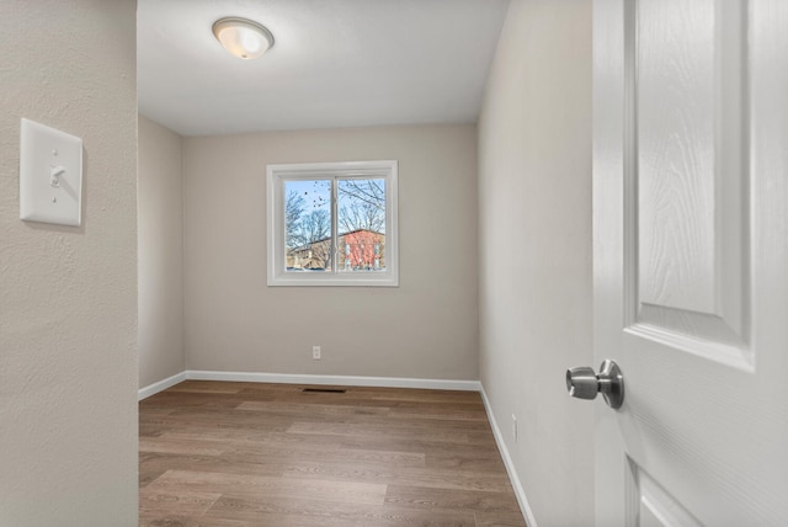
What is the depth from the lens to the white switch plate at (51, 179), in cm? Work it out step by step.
Opposite edges: (52, 127), (49, 223)
Physical size across the view: about 13.5 cm
Size in pixels = sqrt((52 - 49)^2 + (223 - 127)^2) = 96 px
Focal length: about 390 px
Depth = focal length * physical size / size in pixels = 390 * 13.5 / 96 = 54.8 cm
